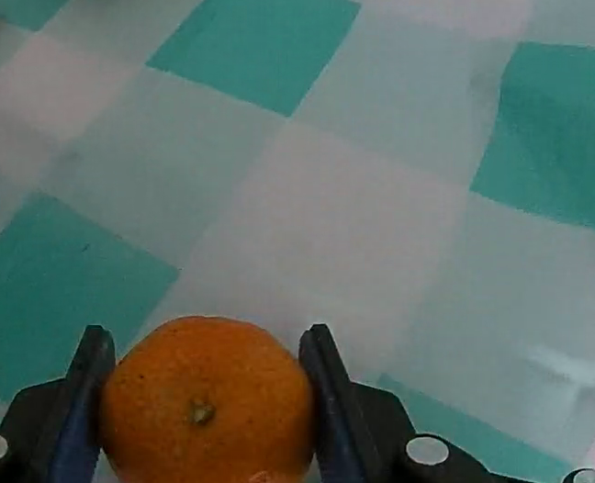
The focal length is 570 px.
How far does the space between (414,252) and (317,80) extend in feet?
0.21

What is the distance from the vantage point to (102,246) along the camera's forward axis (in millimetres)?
148

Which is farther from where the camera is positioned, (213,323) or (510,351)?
(510,351)

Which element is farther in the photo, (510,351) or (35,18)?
(35,18)

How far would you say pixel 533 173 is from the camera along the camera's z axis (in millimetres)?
147

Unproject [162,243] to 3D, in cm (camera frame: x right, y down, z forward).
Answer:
(-3.6, 0.1, 14.8)

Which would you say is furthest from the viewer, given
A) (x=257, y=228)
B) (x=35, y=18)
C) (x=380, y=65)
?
(x=35, y=18)

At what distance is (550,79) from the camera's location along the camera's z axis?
0.506ft

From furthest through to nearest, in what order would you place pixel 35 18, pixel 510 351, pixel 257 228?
1. pixel 35 18
2. pixel 257 228
3. pixel 510 351

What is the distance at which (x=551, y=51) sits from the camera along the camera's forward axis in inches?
6.15

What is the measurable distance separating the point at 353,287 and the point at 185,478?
6.5cm

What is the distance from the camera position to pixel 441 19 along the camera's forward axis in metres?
0.17

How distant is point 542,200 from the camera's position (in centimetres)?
14.4

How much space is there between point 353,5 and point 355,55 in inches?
0.92

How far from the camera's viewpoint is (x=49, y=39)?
0.628 feet

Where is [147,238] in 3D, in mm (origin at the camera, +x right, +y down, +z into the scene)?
(-40, -1, 149)

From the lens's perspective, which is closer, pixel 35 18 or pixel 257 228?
pixel 257 228

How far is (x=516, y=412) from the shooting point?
0.399ft

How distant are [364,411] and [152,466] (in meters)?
0.04

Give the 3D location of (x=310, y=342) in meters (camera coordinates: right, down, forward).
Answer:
(0.003, 0.021, 0.116)

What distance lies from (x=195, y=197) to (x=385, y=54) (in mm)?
76

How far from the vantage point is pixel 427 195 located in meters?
0.15
